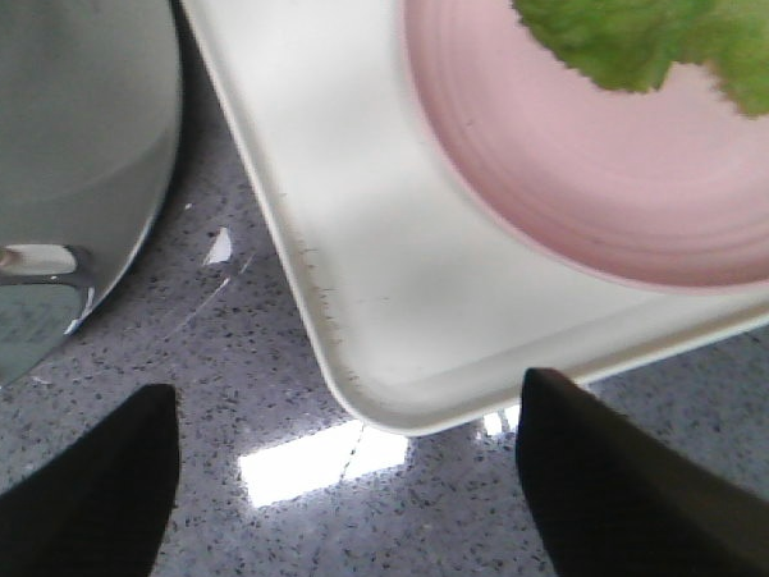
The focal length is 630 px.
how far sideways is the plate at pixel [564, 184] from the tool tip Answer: Roughly 8.9 cm right.
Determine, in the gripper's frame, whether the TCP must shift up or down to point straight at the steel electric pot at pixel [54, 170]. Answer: It's up.
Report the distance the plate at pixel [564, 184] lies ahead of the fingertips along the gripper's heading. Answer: Roughly 14.2 cm.
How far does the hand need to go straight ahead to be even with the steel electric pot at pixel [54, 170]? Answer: Approx. 8.2 cm.
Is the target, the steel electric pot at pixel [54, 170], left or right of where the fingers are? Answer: Left.
